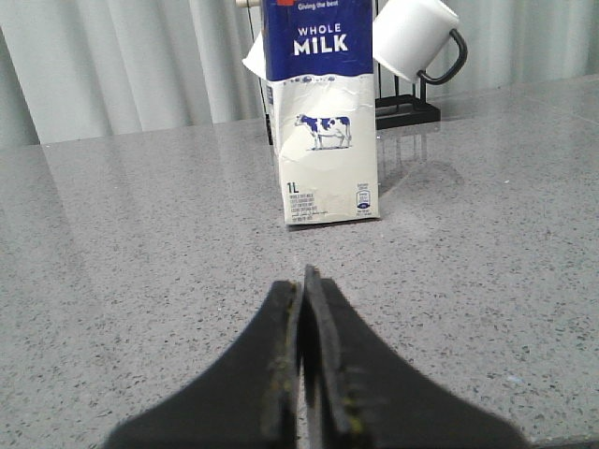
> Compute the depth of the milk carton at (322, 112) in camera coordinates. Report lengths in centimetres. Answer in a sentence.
The camera sees the milk carton at (322, 112) at a depth of 32.2 centimetres.
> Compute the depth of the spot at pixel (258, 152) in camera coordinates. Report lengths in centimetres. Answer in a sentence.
The camera sees the spot at pixel (258, 152) at a depth of 57.6 centimetres.
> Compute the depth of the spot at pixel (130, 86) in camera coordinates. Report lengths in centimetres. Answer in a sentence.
The camera sees the spot at pixel (130, 86) at a depth of 73.4 centimetres.
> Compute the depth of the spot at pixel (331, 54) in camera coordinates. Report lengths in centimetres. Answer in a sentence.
The camera sees the spot at pixel (331, 54) at a depth of 30.9 centimetres.
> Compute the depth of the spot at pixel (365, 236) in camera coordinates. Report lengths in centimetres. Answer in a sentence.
The camera sees the spot at pixel (365, 236) at a depth of 33.5 centimetres.
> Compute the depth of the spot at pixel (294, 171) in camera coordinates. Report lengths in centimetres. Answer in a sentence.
The camera sees the spot at pixel (294, 171) at a depth of 33.7 centimetres.
